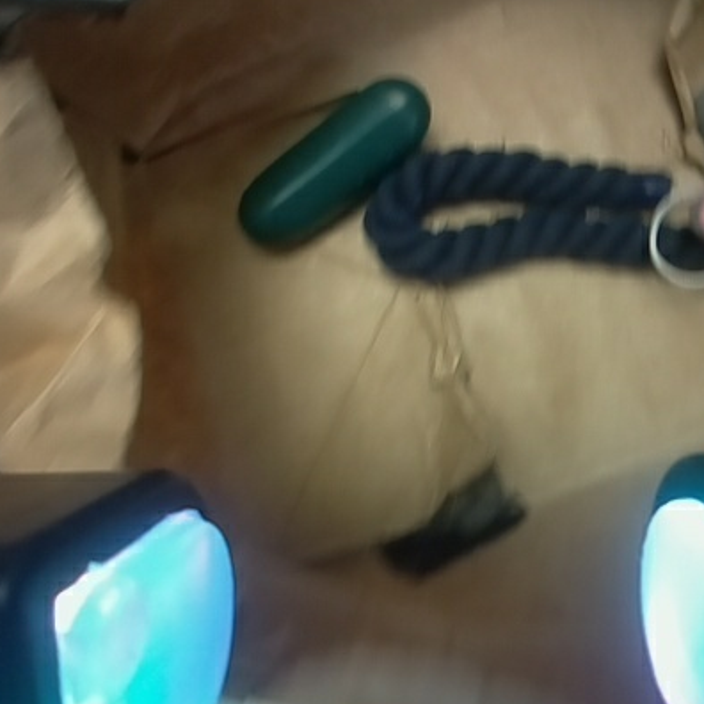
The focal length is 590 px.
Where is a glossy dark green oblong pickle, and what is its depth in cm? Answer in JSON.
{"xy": [368, 136], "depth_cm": 18.6}
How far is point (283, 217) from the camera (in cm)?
19.4
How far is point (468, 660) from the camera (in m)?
0.197
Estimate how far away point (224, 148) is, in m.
0.210
